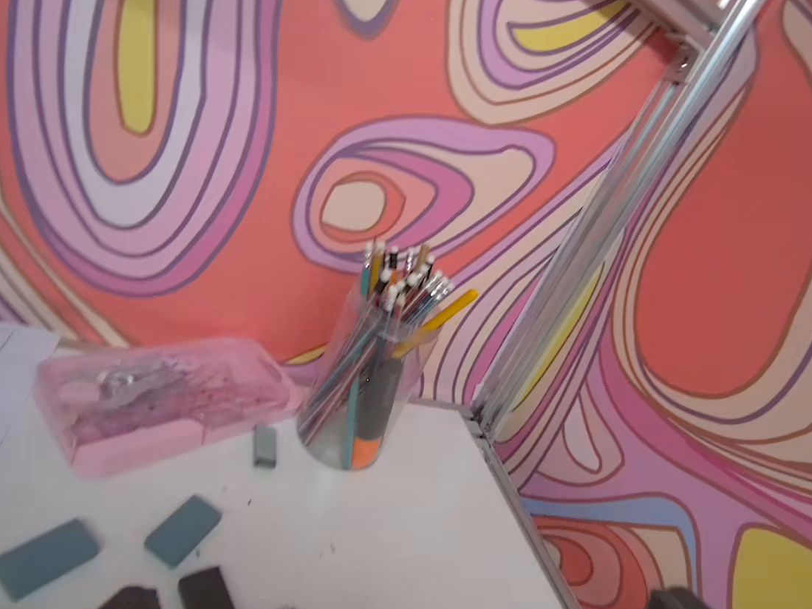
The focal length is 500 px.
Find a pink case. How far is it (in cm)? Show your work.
Pixel: (165, 397)
Opposite edges: (49, 423), (288, 374)
Size in pixels = sqrt((288 - 49)^2 + (423 - 374)^2) = 244 px
Physical size ≈ 19.6 cm
Depth = focal length * physical size / size in pixels = 500 * 19.6 / 244 = 40.2 cm
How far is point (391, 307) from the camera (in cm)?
39.7
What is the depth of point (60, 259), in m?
0.434
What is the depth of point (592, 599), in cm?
52.5
